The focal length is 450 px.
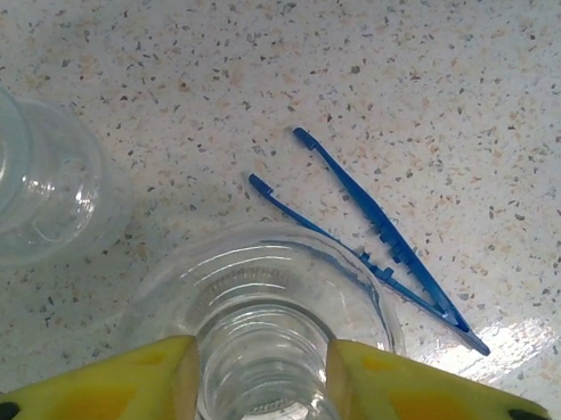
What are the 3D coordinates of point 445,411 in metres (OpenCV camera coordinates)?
(0.025, 0.031, 0.070)

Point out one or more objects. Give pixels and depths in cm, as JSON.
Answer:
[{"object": "tweezers", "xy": [405, 249], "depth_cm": 16.8}, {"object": "conical flask", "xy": [261, 384], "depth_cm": 9.3}]

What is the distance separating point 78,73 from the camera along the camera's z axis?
164mm

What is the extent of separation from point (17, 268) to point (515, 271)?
186 mm

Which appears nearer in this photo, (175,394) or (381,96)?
(175,394)

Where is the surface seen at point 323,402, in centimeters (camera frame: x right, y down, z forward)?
(0.9, 3.9, 9.2)

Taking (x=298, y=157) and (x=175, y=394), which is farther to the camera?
(x=298, y=157)

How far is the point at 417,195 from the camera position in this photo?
17.4cm

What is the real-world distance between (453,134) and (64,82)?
15.3 centimetres

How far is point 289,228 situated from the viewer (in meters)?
0.15

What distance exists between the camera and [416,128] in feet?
0.58

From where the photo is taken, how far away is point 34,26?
16.4 centimetres

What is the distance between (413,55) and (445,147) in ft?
0.13

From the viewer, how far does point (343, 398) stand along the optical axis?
0.247 feet

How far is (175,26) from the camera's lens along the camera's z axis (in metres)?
0.17

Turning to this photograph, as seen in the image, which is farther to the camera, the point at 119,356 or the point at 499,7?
the point at 499,7

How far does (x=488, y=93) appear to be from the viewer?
0.597 feet

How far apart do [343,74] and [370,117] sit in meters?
0.02
